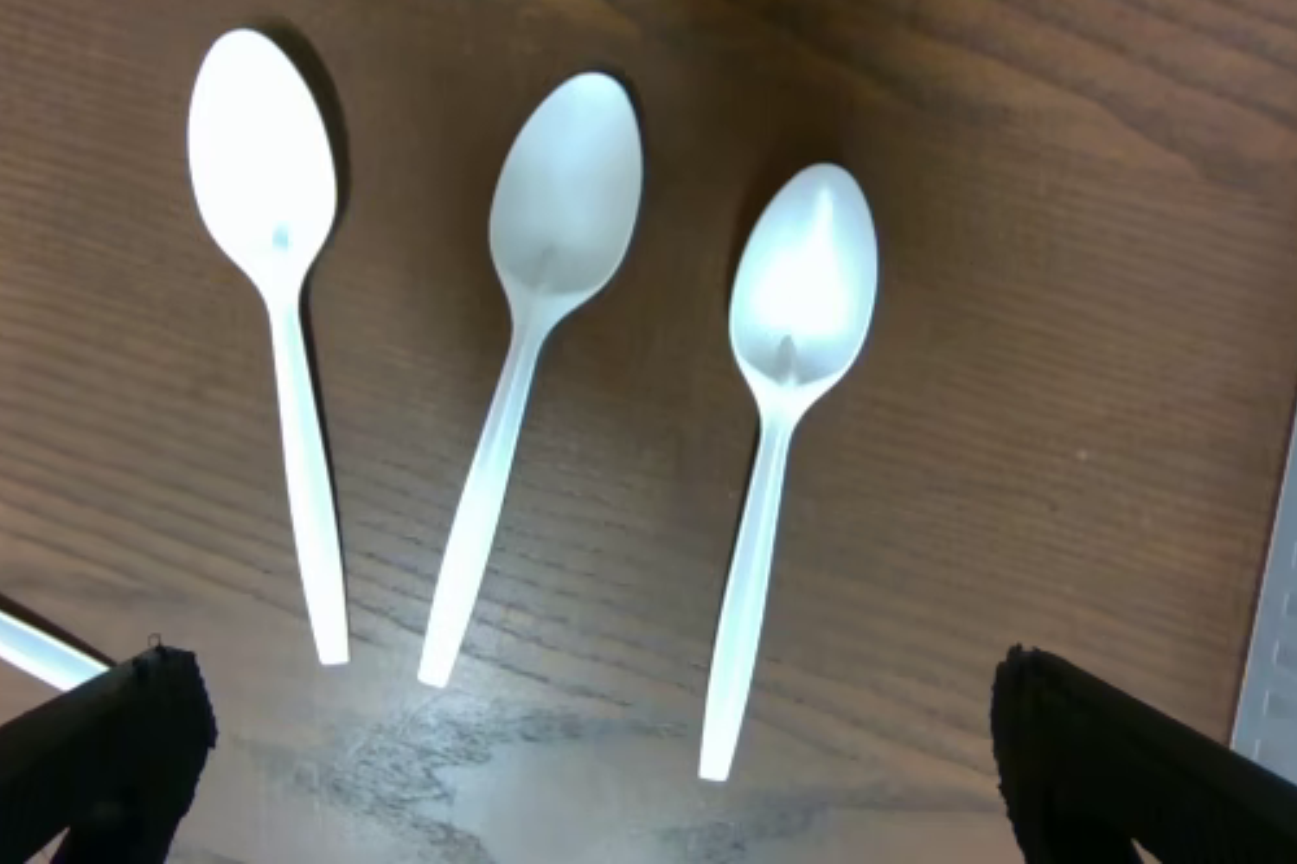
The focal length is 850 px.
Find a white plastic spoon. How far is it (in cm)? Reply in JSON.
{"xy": [258, 138], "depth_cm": 22.0}
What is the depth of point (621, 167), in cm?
22.3
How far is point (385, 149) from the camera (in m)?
0.23
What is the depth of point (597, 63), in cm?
23.1
